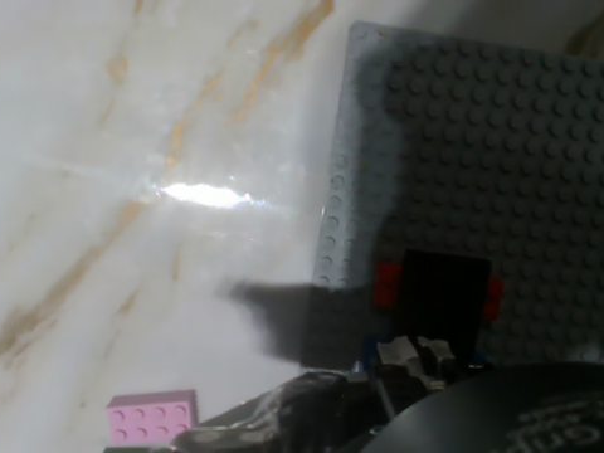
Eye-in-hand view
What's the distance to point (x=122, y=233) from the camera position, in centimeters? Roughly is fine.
22 cm
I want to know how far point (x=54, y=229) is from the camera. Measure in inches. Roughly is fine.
9 in
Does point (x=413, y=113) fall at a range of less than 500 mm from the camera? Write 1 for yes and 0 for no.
1
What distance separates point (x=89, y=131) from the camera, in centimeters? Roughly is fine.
22 cm
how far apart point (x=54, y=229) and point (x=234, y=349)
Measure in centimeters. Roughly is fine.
8 cm
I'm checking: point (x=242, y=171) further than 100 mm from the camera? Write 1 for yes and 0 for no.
1
